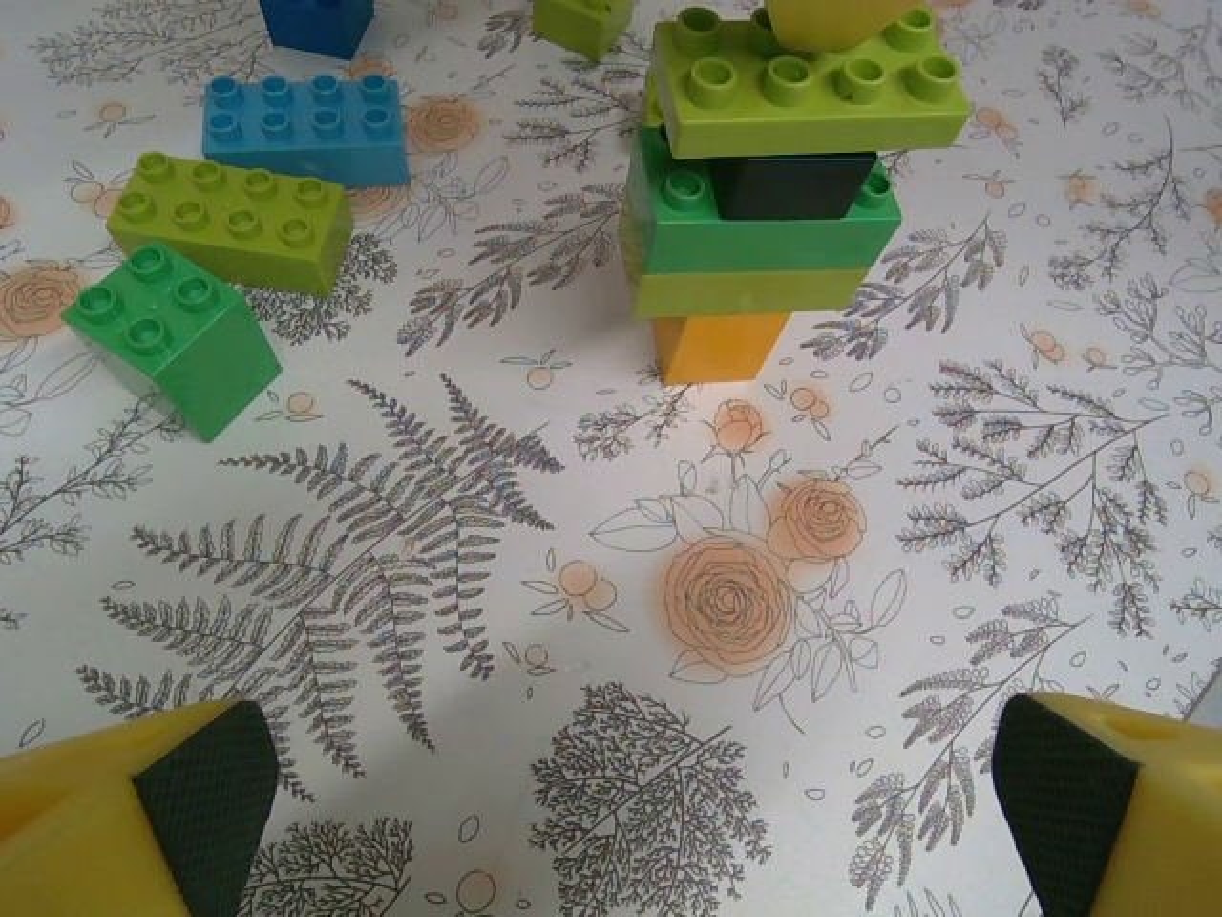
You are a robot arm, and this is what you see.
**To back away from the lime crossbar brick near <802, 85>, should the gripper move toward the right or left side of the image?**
left

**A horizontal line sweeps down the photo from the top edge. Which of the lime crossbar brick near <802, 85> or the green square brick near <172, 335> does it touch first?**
the lime crossbar brick

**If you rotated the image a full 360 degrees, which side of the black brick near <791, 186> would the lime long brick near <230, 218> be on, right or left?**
left

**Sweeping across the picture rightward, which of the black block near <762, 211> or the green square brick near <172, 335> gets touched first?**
the green square brick

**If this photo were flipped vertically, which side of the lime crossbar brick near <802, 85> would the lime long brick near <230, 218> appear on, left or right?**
left

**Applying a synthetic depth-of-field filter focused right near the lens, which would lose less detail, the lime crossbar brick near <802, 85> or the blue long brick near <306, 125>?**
the lime crossbar brick

